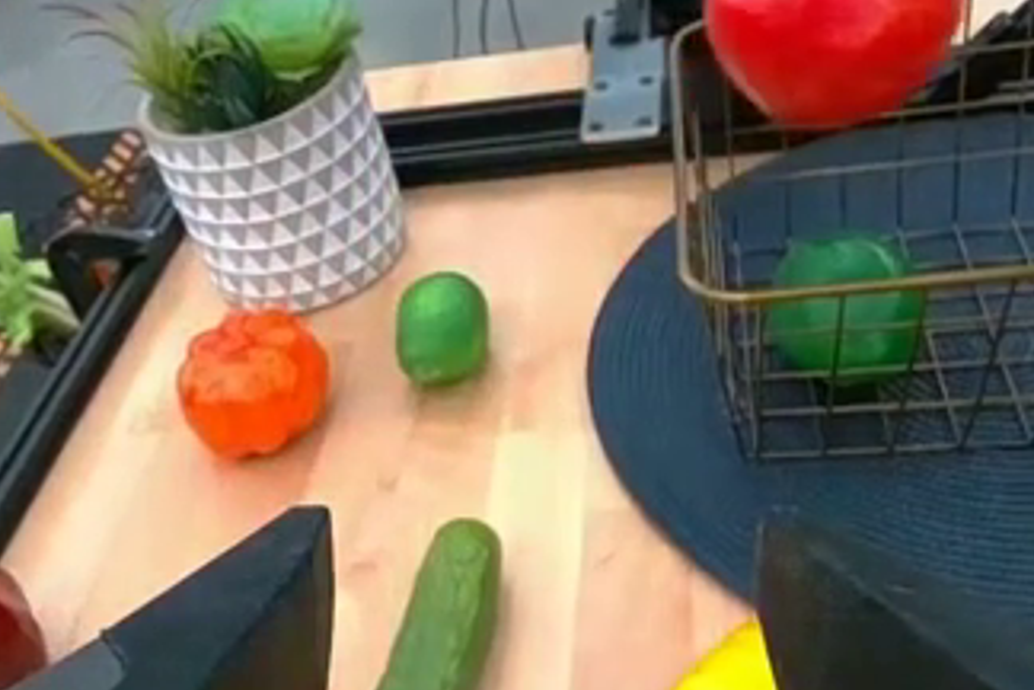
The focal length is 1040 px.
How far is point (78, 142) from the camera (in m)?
2.94
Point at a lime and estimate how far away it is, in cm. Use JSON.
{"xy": [445, 311], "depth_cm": 52.7}
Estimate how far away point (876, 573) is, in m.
0.09
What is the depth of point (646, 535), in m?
0.45
